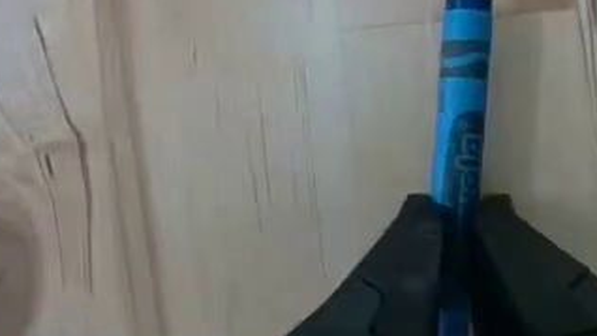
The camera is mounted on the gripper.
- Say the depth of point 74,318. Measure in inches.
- 3.6in
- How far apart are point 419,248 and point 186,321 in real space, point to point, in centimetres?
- 3.7cm
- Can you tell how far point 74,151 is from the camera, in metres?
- 0.089m
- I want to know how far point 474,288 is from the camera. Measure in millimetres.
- 79mm
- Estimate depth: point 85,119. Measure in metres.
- 0.088m
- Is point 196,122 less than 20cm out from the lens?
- yep
